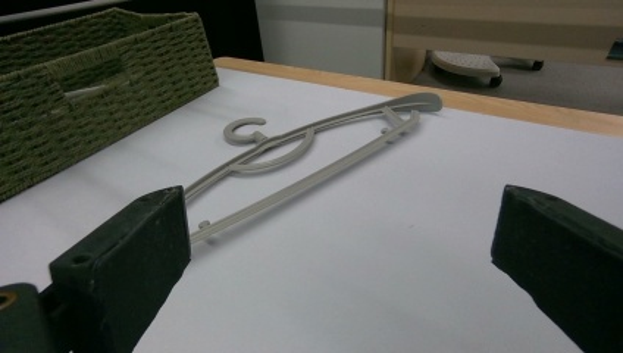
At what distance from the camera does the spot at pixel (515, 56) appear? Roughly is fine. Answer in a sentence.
Seen from the camera, the spot at pixel (515, 56) lies at a depth of 1.24 m.
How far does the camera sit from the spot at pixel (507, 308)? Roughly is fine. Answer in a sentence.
The z-distance from the camera to the spot at pixel (507, 308) is 0.21 m.
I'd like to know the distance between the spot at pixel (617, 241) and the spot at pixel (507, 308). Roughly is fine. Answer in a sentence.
The spot at pixel (617, 241) and the spot at pixel (507, 308) sit about 0.19 m from each other.
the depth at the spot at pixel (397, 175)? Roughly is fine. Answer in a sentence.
Seen from the camera, the spot at pixel (397, 175) lies at a depth of 0.33 m.
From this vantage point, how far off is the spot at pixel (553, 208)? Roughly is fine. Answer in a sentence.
The distance between the camera and the spot at pixel (553, 208) comes out to 0.07 m.
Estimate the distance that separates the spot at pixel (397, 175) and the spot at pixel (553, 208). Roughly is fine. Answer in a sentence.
distance from the spot at pixel (397, 175) to the spot at pixel (553, 208) is roughly 0.26 m
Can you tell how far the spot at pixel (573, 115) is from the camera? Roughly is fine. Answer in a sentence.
Along the camera's viewing axis, the spot at pixel (573, 115) is 0.41 m out.
